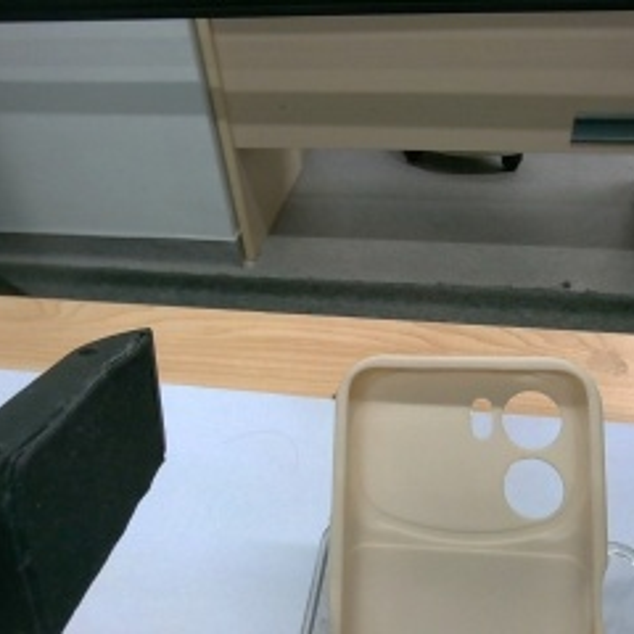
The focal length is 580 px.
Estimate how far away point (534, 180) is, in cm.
189.8
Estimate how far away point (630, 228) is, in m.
1.638
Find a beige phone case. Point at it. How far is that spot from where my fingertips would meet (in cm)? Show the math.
Where the fingertips would meet: pixel (408, 349), depth ≈ 11.2 cm
Beige phone case: pixel (466, 516), depth ≈ 17.8 cm
Ahead = object depth - fingertip depth = 17.8 - 11.2 = 6.6 cm
Right of the fingertips ≈ 2.3 cm
Down from the fingertips ≈ 5.6 cm
Straight-line distance = √(ahead² + right² + down²) = √(6.6² + 2.3² + 5.6²) = 9.0 cm
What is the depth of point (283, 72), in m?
1.264
